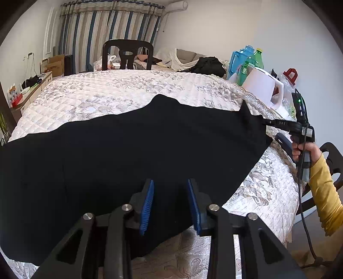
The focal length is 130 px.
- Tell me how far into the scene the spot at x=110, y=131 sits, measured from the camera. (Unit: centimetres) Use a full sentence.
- Seen from the camera, the spot at x=110, y=131 lies at a depth of 17.8 cm.
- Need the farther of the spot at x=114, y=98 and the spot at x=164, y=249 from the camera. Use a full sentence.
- Ranking the spot at x=114, y=98 and the spot at x=164, y=249 by depth, the farther comes out as the spot at x=114, y=98.
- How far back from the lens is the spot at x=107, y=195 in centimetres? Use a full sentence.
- The estimated depth of the spot at x=107, y=195 from the camera is 11.8 cm.
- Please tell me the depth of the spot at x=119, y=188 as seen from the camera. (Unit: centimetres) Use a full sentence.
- The depth of the spot at x=119, y=188 is 12.6 cm.
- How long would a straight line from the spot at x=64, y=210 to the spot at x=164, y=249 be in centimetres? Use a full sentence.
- A string stretched from the spot at x=64, y=210 to the spot at x=164, y=249 would measure 10.6 cm.
